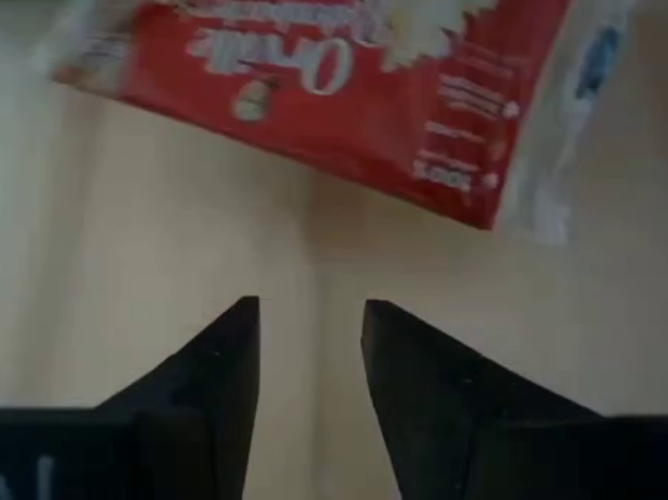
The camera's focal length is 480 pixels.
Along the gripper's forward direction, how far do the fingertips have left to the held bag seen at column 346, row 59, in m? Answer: 0.039
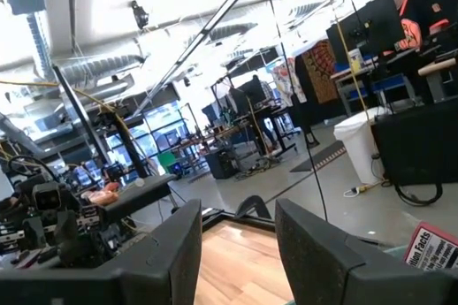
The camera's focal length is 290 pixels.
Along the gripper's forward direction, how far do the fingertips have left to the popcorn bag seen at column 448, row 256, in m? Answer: 0.073
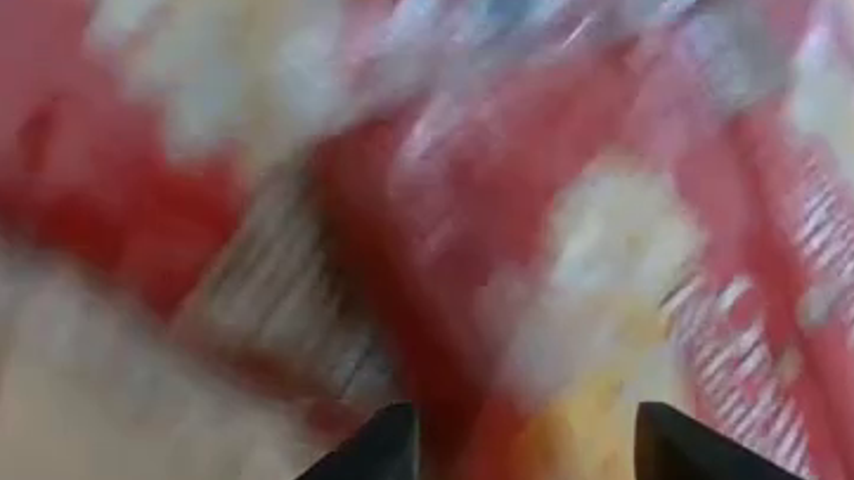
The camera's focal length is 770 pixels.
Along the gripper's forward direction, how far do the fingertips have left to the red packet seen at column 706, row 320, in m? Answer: 0.041
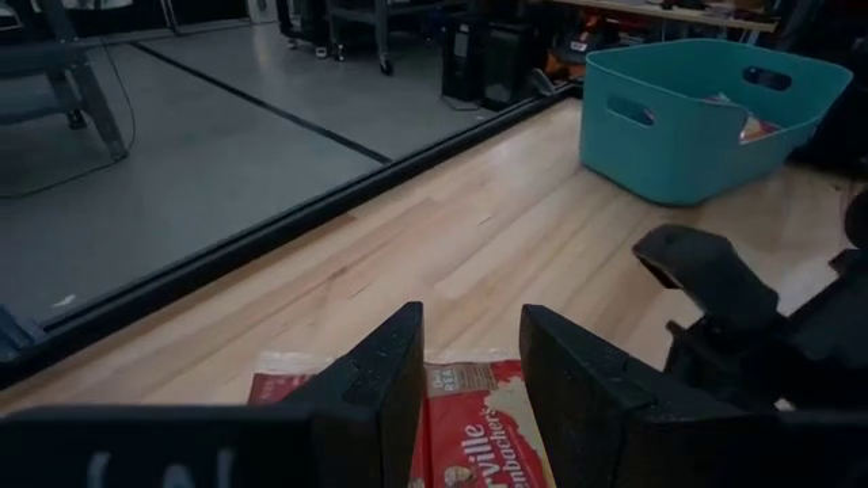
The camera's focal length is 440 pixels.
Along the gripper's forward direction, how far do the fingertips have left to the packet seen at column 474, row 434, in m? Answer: 0.089
